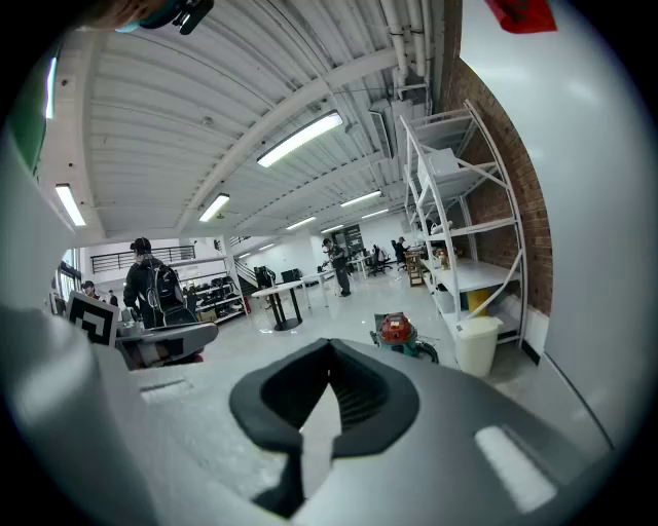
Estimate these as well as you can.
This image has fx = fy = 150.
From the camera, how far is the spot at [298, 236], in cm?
Maybe 505.7 centimetres.
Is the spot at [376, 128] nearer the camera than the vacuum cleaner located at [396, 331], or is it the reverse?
The vacuum cleaner located at [396, 331] is closest.
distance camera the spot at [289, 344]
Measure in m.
That's 2.015 metres.
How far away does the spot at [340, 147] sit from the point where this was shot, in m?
Roughly 2.392 metres.
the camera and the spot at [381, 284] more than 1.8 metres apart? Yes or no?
yes
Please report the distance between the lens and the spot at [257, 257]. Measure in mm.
Maybe 5541 millimetres.
